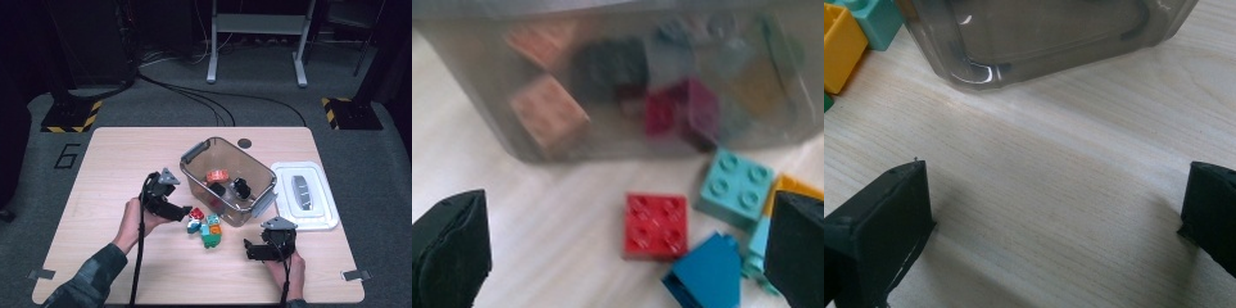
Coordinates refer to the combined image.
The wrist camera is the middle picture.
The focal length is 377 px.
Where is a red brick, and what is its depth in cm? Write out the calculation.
Pixel: (657, 227)
Endpoints: (656, 194), (656, 260)
Apparent size = 260 − 194 = 66 px
Physical size ≈ 3.4 cm
Depth = focal length × physical size / apparent size = 377 × 3.4 / 66 = 19.4 cm
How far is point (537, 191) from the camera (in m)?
0.22
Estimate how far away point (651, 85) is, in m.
0.15
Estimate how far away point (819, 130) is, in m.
0.21
